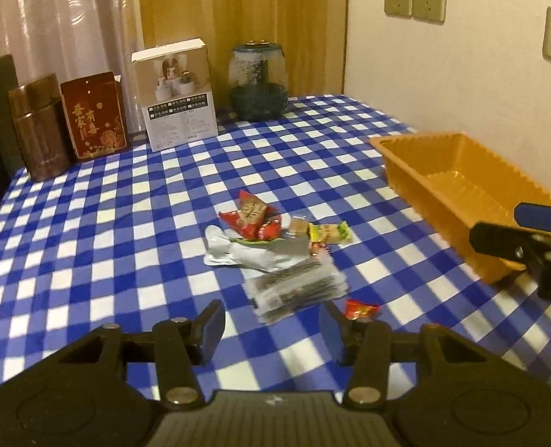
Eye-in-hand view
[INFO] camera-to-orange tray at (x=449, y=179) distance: 17.6 in
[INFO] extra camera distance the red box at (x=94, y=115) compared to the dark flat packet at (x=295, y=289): 8.4 in
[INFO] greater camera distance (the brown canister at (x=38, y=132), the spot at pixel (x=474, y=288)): the brown canister at (x=38, y=132)
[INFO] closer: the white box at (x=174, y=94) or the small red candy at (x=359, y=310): the small red candy
